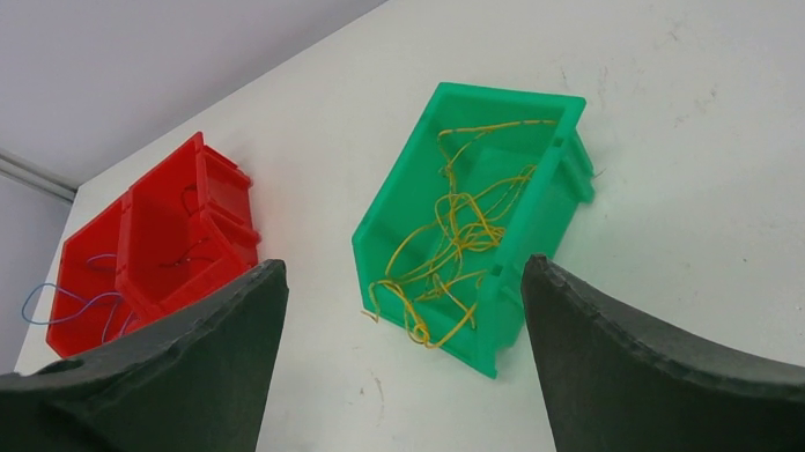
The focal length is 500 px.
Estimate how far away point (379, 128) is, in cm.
52.8
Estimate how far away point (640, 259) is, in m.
0.330
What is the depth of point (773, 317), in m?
0.279
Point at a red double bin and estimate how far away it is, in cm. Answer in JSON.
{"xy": [181, 235], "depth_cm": 60.5}
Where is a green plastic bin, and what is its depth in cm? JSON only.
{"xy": [405, 209], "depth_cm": 38.2}
